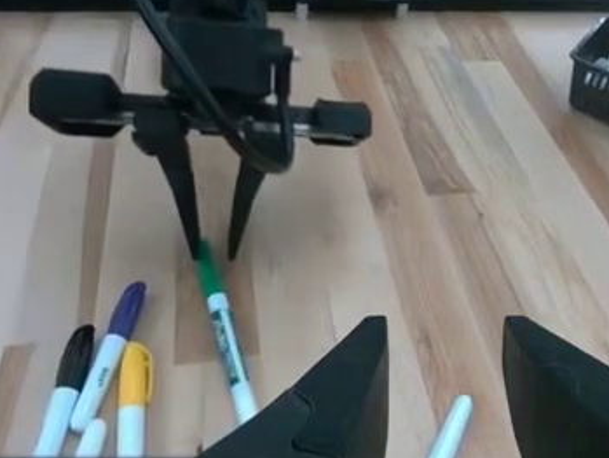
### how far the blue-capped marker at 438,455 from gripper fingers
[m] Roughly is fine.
About 0.19 metres from the blue-capped marker at 438,455.

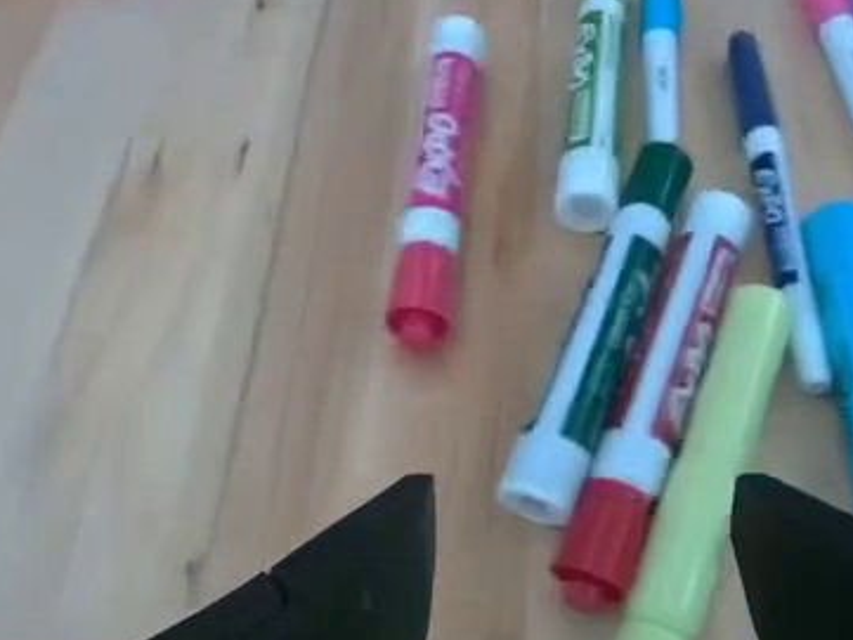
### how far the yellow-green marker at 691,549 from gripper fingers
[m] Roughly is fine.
About 0.07 metres from the yellow-green marker at 691,549.

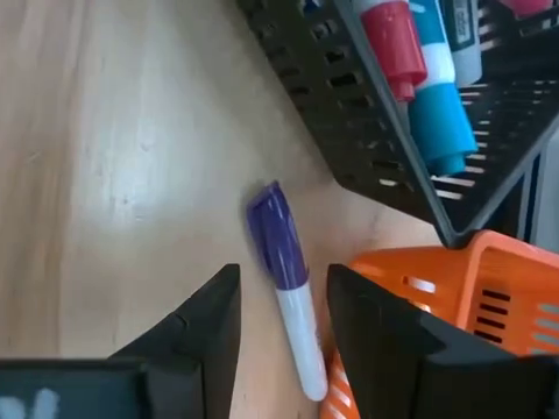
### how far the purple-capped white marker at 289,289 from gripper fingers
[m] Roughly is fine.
About 0.03 metres from the purple-capped white marker at 289,289.

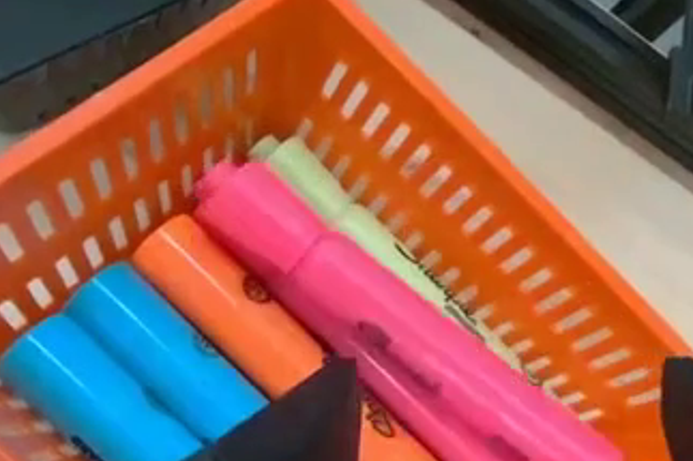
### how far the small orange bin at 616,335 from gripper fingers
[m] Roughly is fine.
About 0.07 metres from the small orange bin at 616,335.

